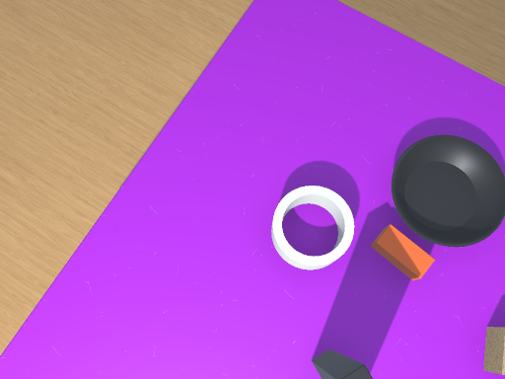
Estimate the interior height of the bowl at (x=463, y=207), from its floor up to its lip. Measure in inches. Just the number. 1.2
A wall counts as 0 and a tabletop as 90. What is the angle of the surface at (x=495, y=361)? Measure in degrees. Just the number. 0
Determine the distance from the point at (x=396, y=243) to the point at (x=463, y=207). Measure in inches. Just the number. 4.4
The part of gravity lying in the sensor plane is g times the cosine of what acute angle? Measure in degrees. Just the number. 75
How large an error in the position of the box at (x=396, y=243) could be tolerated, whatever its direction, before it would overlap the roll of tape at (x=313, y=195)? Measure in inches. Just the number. 1.2
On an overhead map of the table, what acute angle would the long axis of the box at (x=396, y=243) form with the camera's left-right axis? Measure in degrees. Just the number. 41
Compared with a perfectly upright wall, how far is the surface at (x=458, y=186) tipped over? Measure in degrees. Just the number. 90
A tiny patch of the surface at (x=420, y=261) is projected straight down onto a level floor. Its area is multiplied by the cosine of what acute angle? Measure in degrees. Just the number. 0
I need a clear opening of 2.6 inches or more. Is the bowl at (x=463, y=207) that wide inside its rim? Yes
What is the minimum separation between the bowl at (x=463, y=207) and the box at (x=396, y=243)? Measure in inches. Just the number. 0.4
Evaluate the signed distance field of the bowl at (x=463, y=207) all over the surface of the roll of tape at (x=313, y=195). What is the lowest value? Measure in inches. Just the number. 2.3
